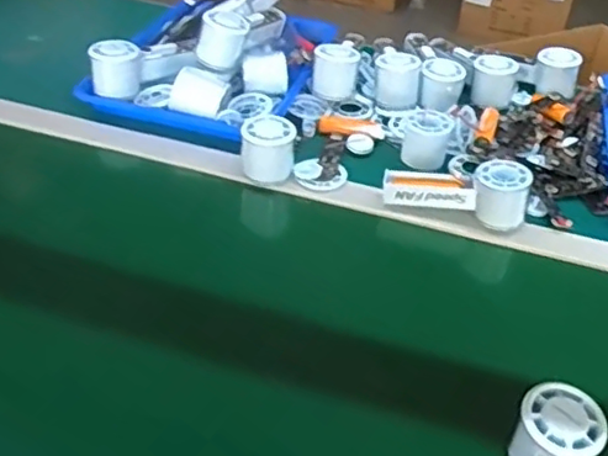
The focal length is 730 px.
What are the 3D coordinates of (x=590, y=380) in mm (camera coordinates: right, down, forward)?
(312, 164, 793)

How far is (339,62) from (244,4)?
0.628 ft

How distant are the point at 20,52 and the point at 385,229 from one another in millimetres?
572

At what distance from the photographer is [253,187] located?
0.812 meters

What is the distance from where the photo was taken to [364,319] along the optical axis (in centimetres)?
86.2

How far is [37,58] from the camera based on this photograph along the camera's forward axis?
1020 mm

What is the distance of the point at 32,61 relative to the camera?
1.017 metres

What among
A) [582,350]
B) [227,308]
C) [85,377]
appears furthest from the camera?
[85,377]

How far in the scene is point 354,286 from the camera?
0.849m

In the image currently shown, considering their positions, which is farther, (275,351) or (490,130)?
(490,130)

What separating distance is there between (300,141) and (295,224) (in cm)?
10.5

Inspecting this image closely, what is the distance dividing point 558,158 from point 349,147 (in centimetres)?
24.8

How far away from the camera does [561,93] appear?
95.5 centimetres

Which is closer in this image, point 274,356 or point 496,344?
point 274,356

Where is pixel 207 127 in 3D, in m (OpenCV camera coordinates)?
(-0.110, -0.118, 0.850)

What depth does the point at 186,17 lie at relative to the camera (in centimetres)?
101.5

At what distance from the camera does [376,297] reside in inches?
33.39

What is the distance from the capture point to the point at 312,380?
2.273 ft

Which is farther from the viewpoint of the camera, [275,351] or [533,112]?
[533,112]

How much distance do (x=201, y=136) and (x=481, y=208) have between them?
0.334m

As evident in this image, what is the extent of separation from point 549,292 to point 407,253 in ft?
0.521

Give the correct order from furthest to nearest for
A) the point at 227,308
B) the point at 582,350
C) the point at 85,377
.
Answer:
the point at 85,377, the point at 582,350, the point at 227,308

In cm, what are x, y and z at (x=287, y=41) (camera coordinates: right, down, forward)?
(-2.1, -26.3, 100.8)
